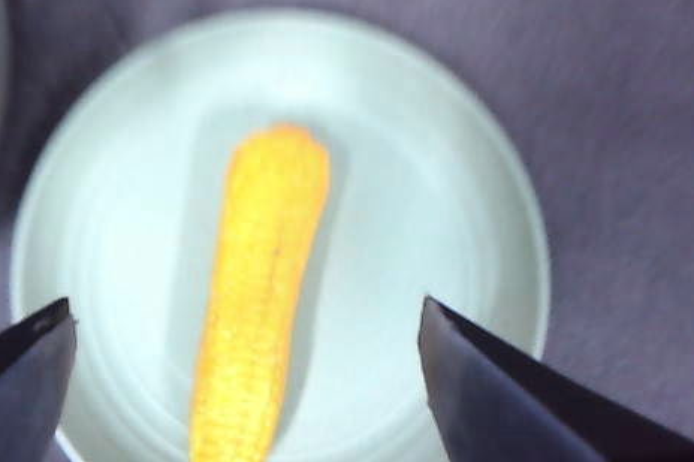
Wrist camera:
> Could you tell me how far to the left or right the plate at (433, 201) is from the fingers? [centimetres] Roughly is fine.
Right 8 cm.
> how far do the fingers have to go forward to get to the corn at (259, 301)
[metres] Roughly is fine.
0.09 m.
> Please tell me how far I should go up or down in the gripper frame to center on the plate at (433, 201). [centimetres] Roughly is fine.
Down 3 cm.
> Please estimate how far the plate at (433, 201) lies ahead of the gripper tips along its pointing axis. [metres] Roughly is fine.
0.14 m.
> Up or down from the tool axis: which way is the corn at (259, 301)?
Down.
